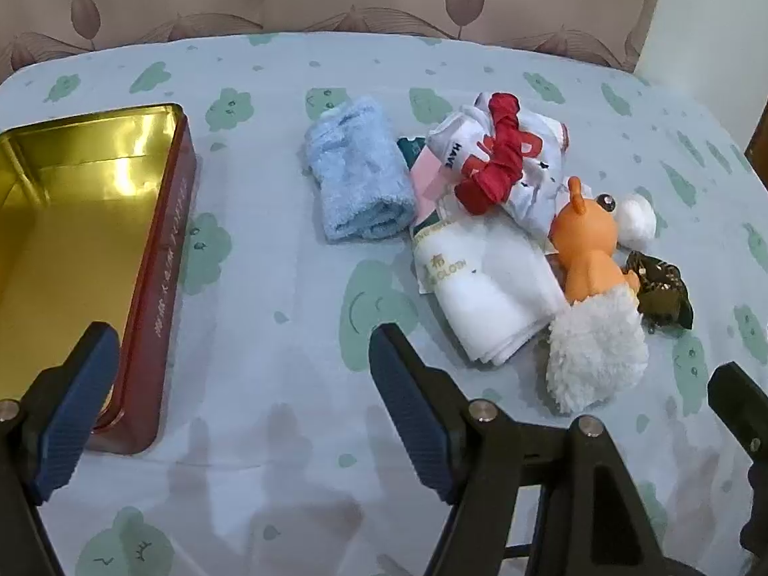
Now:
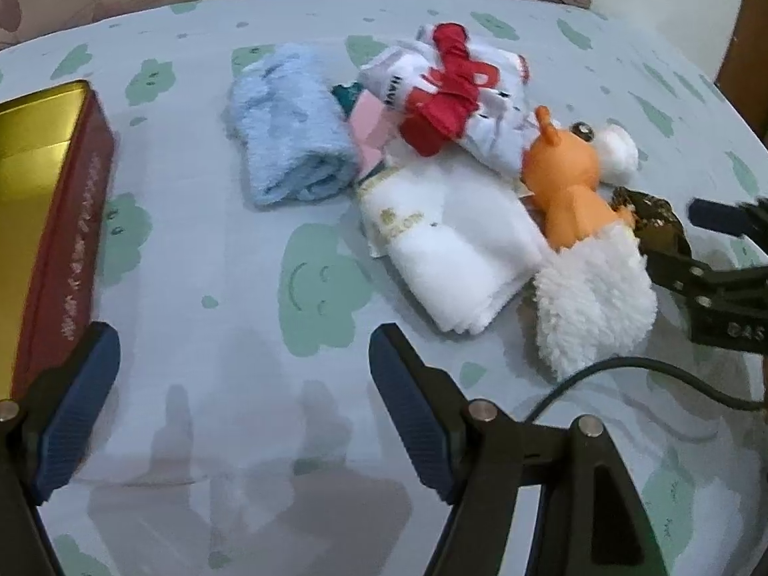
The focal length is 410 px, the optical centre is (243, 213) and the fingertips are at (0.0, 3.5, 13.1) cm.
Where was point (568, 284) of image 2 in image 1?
[576, 332]
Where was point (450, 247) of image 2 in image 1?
[484, 292]
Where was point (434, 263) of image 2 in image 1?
[470, 303]
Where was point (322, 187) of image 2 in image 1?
[383, 229]
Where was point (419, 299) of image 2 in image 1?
[455, 332]
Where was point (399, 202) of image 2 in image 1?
[447, 250]
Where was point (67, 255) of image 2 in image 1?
[162, 264]
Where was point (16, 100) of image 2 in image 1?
[106, 112]
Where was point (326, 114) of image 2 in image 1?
[394, 168]
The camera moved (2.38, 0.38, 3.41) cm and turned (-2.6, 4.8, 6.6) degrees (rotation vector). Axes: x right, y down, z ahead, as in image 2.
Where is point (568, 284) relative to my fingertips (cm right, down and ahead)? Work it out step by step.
Same point in image 1: (576, 332)
Lens distortion: too large to triangulate
Estimated depth ≈ 12.1 cm
Right of the camera ≈ 12.7 cm
Down from the camera ≈ 2.8 cm
Offset = (right, down, depth) - fingertips = (12.7, 2.8, 12.1) - (0.0, 3.5, 13.1) = (12.7, -0.7, -1.0) cm
Between the fingers? no
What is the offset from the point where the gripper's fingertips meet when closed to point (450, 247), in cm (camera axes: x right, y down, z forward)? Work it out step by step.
Same point in image 1: (484, 292)
Lens distortion: too large to triangulate
Estimated depth ≈ 16.0 cm
Right of the camera ≈ 8.9 cm
Down from the camera ≈ 1.5 cm
Offset = (right, down, depth) - fingertips = (8.9, 1.5, 16.0) - (0.0, 3.5, 13.1) = (8.9, -2.0, 2.9) cm
Between the fingers? no
